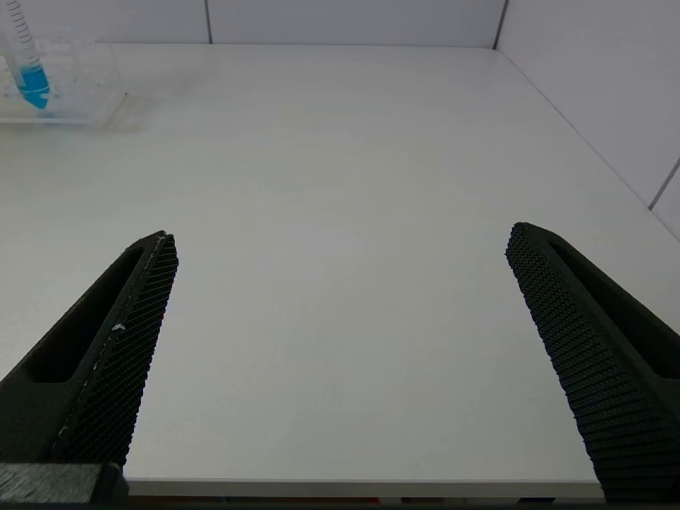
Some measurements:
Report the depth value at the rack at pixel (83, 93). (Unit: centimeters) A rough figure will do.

50 centimeters

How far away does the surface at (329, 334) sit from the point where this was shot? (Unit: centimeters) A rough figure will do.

29 centimeters

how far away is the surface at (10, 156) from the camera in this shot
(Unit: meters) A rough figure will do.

0.43 meters

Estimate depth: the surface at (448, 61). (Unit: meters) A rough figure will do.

0.67 meters

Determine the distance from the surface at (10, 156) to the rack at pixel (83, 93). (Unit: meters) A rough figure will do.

0.12 meters

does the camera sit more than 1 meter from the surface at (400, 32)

No

